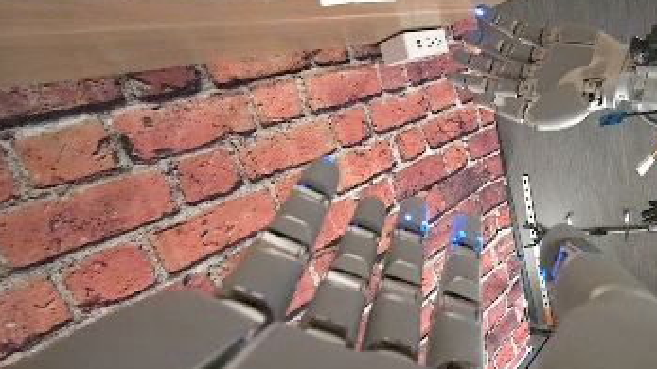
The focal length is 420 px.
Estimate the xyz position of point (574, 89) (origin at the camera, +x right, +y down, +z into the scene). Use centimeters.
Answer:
(26.2, -9.7, 41.8)

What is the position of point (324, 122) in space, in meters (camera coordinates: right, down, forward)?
(0.003, -0.101, 0.820)

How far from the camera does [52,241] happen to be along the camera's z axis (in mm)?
579

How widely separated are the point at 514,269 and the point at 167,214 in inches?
36.18

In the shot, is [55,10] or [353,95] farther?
[353,95]

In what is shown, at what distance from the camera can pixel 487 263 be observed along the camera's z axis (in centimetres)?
106.9

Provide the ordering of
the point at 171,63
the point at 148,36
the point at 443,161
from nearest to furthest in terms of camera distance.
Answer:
1. the point at 148,36
2. the point at 171,63
3. the point at 443,161

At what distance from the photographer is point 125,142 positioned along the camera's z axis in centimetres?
63.9

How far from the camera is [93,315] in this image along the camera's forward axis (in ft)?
1.923

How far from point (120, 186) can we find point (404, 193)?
0.507m

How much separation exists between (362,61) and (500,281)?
656 millimetres

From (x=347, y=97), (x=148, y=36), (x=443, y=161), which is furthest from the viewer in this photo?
(x=443, y=161)

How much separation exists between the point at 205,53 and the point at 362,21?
0.753 ft

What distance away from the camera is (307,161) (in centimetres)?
78.8

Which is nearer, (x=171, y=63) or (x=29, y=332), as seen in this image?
(x=29, y=332)

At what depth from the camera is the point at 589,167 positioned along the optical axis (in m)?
1.950

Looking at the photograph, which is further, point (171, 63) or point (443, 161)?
point (443, 161)

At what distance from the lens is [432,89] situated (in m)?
1.019

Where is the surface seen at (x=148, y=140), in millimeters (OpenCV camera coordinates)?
(-222, -45, 654)

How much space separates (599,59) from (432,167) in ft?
1.873

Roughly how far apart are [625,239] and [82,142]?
2205 millimetres

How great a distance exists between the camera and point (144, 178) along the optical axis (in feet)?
2.110

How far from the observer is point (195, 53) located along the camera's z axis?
64.6cm
